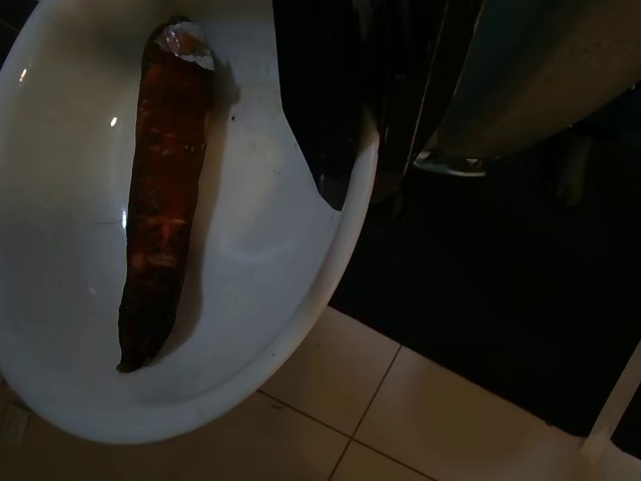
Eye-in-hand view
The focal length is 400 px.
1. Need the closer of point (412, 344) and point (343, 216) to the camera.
Point (343, 216)
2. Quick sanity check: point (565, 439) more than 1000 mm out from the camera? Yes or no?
No
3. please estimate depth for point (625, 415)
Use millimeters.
656 mm
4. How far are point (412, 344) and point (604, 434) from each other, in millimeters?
349 mm
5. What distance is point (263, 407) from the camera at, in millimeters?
703 mm
